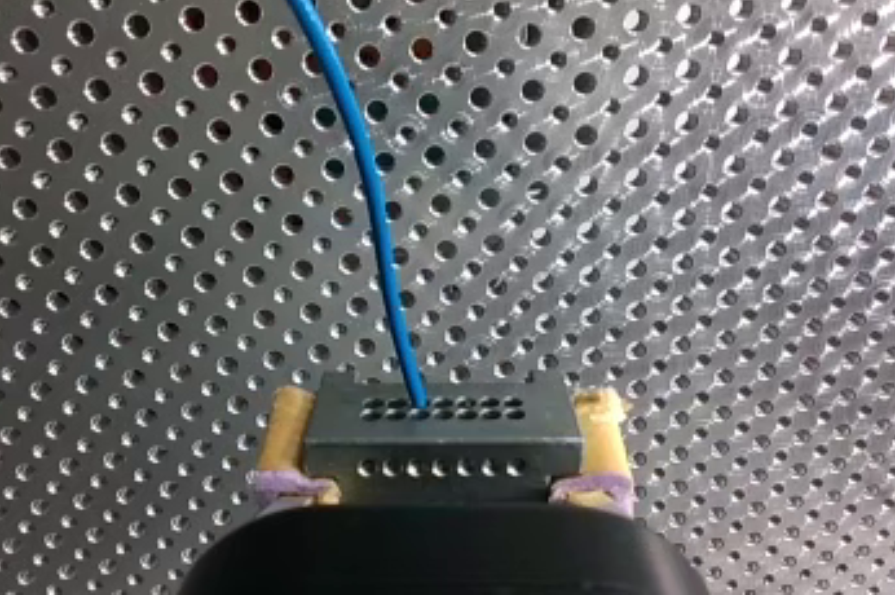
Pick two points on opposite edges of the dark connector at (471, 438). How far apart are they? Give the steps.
Real size: about 3.5 cm
Edge pixels: (303, 438), (580, 438)
Apparent size = 580 - 303 = 277 px
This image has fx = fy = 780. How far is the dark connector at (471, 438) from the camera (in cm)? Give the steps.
Distance from the camera = focal length * real size / apparent size = 780 * 3.5 / 277 = 9.9 cm
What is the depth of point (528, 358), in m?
0.34
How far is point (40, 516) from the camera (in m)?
0.36
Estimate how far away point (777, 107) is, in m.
0.30
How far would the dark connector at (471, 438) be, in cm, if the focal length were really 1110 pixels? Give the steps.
Distance from the camera = focal length * real size / apparent size = 1110 * 3.5 / 277 = 14.0 cm
